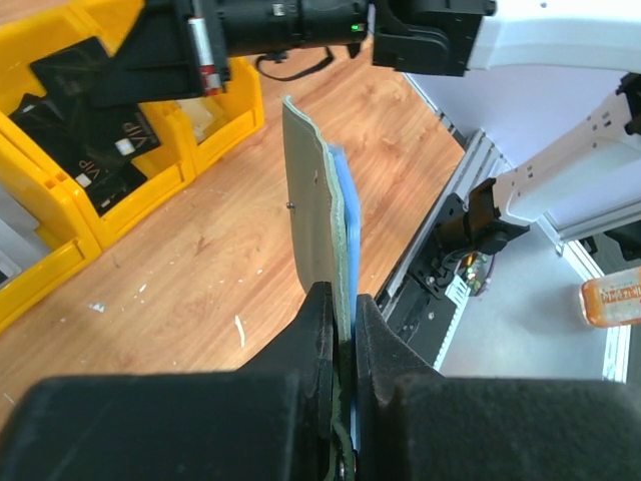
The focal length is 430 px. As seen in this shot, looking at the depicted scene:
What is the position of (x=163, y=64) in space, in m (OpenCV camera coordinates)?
(-0.110, -0.124, 0.313)

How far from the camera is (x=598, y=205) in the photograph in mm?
820

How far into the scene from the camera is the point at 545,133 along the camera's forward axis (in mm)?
796

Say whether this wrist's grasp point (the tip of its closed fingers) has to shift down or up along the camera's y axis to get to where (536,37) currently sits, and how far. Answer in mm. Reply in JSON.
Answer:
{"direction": "up", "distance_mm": 164}

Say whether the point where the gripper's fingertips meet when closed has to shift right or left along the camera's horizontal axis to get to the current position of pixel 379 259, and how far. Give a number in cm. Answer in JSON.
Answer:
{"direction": "right", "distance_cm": 7.3}

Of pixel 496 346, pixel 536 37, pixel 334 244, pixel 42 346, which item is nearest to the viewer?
pixel 334 244

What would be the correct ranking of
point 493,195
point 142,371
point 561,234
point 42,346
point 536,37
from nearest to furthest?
point 536,37 → point 42,346 → point 142,371 → point 493,195 → point 561,234

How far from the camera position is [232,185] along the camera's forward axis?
0.517 metres

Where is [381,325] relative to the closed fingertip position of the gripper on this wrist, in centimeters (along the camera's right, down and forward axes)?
(0.6, 0.1, -4.1)

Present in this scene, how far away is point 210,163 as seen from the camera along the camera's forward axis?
0.476 meters

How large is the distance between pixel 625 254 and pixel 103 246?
8.291ft

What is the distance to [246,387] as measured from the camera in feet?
0.114

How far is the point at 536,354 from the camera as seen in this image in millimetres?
726

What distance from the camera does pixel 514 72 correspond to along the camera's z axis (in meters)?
0.756

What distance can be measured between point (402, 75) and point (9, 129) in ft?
2.019

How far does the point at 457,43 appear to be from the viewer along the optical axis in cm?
29.8

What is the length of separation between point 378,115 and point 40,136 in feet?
1.529

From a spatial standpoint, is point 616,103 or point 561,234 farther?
point 561,234

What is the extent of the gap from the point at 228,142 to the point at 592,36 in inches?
14.06

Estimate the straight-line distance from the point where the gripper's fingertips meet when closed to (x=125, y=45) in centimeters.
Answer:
26.5

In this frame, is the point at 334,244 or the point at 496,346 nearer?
the point at 334,244

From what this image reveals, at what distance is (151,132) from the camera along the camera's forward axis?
0.422 metres

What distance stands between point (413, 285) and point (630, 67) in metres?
0.378

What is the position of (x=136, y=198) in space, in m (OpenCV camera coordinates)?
(-0.168, -0.038, 0.409)

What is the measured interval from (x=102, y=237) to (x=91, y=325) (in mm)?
79

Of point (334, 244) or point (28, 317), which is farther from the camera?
point (28, 317)

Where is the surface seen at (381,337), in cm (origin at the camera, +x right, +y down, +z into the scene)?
(1.4, 2.2, 10.0)
